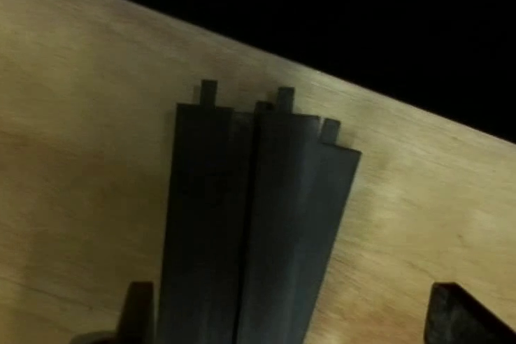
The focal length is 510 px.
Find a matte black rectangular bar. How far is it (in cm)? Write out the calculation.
Pixel: (213, 129)
Endpoints: (165, 233), (243, 240)
Span in the image = √((243 − 165)² + (240 − 233)²) = 78 px
Real span ≈ 3.8 cm
Depth = focal length × real span ÷ span in the image = 510 × 3.8 ÷ 78 = 24.8 cm
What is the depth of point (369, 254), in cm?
26.5
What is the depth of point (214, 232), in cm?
24.7
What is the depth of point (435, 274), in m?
0.268
